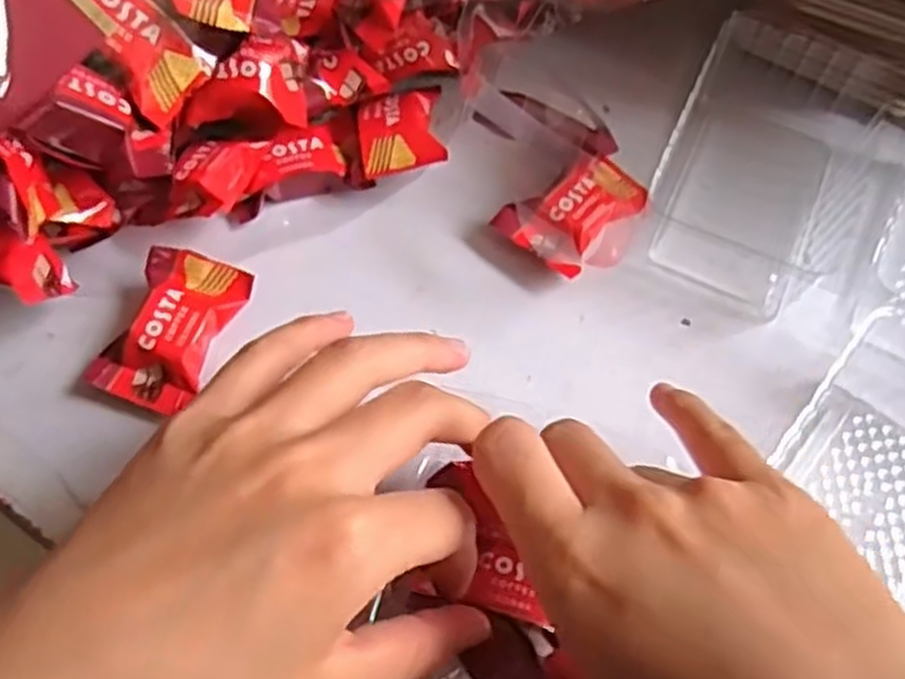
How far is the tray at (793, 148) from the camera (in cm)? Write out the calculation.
Opposite edges: (840, 43), (724, 295)
Physical size ≈ 11.1 cm
Apparent size = √((840 - 724)² + (295 - 43)²) = 277 px
Focal length ≈ 830 px
Distance = focal length × physical size / apparent size = 830 × 11.1 / 277 = 33.3 cm
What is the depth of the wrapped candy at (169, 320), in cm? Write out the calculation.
Opposite edges: (209, 257), (131, 403)
Physical size ≈ 5.9 cm
Apparent size = √((209 - 131)² + (403 - 257)²) = 166 px
Distance = focal length × physical size / apparent size = 830 × 5.9 / 166 = 29.5 cm
